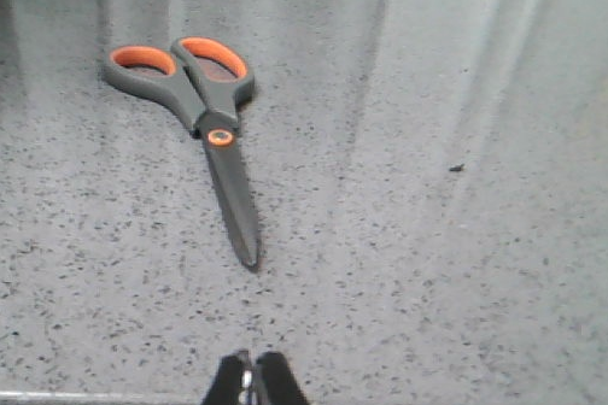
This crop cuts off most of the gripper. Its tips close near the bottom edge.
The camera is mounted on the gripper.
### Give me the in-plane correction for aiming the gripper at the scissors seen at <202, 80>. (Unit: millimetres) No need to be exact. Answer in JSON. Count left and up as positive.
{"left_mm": 24, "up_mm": 39}

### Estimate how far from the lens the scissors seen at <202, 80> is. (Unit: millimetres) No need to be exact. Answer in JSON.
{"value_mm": 306}

